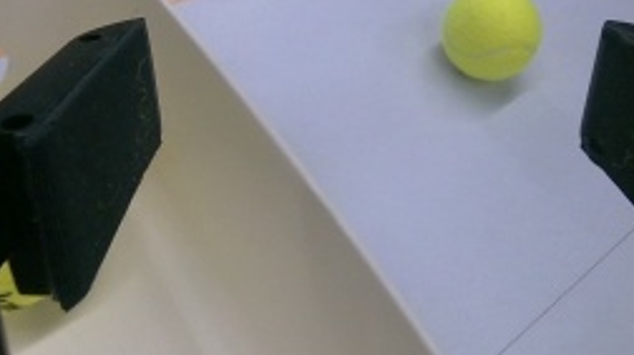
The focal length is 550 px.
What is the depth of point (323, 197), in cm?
14.3
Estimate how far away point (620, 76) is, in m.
0.09
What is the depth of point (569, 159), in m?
0.36
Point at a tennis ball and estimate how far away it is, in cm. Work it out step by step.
Position in the image: (491, 41)
Opposite edges: (444, 31), (542, 31)
Size in pixels = 542 - 444 = 98 px
Physical size ≈ 6.3 cm
Depth = focal length · physical size / size in pixels = 550 · 6.3 / 98 = 35.4 cm
